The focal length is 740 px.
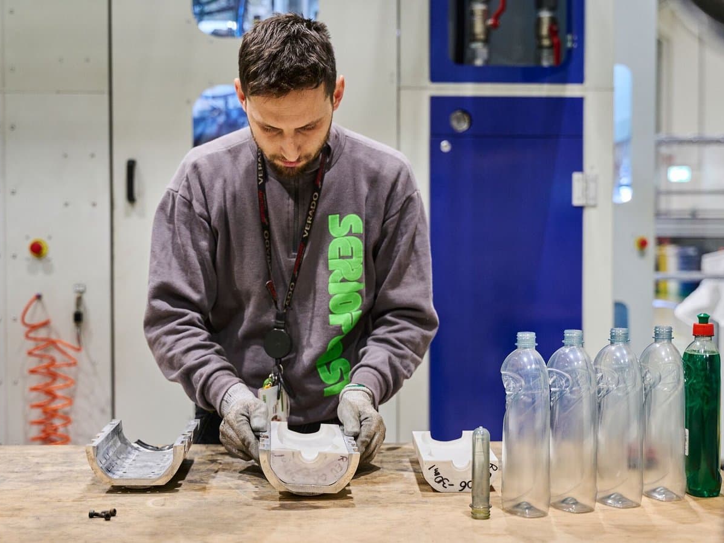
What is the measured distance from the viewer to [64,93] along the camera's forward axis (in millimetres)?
2726

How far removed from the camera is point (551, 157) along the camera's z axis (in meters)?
2.79

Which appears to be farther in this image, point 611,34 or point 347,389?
point 611,34

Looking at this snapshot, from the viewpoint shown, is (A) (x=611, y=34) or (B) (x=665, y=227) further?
(B) (x=665, y=227)

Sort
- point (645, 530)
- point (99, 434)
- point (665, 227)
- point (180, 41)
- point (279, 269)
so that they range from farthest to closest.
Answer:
1. point (665, 227)
2. point (180, 41)
3. point (279, 269)
4. point (99, 434)
5. point (645, 530)

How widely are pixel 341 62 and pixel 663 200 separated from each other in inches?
256

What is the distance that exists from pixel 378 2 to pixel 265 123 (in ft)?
4.60

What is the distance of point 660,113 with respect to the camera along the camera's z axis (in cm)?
866

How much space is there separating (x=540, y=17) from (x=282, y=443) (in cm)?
211

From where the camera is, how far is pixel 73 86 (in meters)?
2.72

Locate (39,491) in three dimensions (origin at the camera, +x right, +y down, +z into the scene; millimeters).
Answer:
(-591, 403, 1342)

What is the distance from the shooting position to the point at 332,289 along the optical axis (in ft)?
5.61

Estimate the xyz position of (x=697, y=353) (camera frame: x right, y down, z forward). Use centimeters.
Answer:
(59, 14, 131)

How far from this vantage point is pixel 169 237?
1.68m

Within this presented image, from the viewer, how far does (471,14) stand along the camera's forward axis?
2823 mm

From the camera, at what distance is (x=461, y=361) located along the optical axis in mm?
2807

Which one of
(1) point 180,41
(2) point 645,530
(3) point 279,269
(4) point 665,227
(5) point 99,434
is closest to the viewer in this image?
(2) point 645,530

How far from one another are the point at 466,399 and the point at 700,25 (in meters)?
2.33

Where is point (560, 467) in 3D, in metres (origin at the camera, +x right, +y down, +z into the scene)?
(0.33, 0.33, 1.25)

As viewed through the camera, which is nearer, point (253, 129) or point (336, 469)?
point (336, 469)

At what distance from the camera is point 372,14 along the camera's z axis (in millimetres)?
2737

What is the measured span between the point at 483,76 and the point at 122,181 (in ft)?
4.62

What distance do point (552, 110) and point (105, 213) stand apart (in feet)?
5.65
